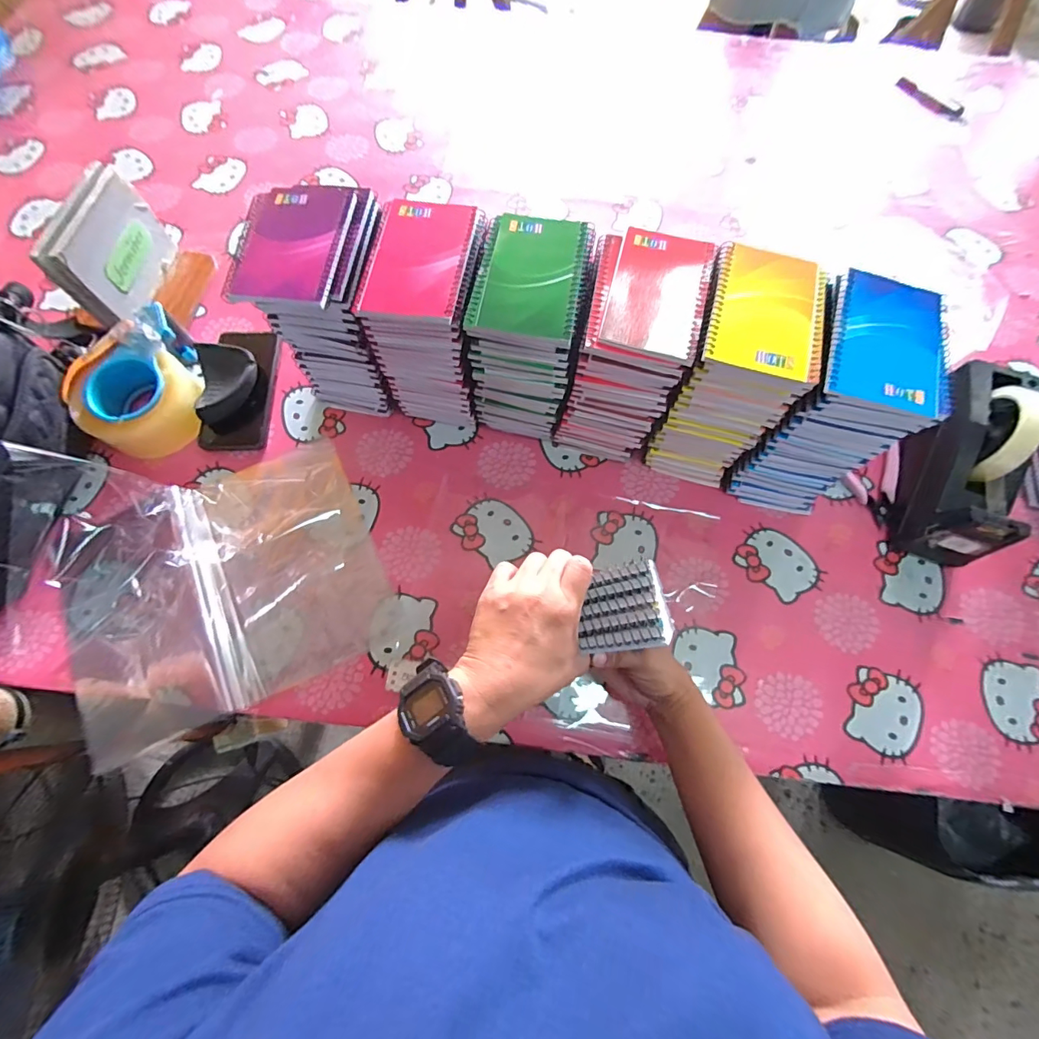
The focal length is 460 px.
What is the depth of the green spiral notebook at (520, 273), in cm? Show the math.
Edges: (542, 218), (516, 338)
Real size ~ 10.9 cm
Size in pixels = sqrt((542 - 516)**2 + (338 - 218)**2) = 123 px
Distance from the camera = focal length * real size / size in pixels = 460 * 10.9 / 123 = 40.8 cm
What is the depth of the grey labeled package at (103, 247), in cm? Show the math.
Edges: (56, 209), (154, 296)
Real size ~ 16.1 cm
Size in pixels = sqrt((154 - 56)**2 + (296 - 209)**2) = 131 px
Distance from the camera = focal length * real size / size in pixels = 460 * 16.1 / 131 = 56.5 cm
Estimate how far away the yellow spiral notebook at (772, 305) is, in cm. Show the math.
Edges: (778, 253), (754, 371)
Real size ~ 10.1 cm
Size in pixels = sqrt((778 - 754)**2 + (371 - 253)**2) = 120 px
Distance from the camera = focal length * real size / size in pixels = 460 * 10.1 / 120 = 38.7 cm
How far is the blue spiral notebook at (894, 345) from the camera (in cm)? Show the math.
Edges: (885, 277), (885, 407)
Real size ~ 10.6 cm
Size in pixels = 407 - 277 = 130 px
Distance from the camera = focal length * real size / size in pixels = 460 * 10.6 / 130 = 37.5 cm
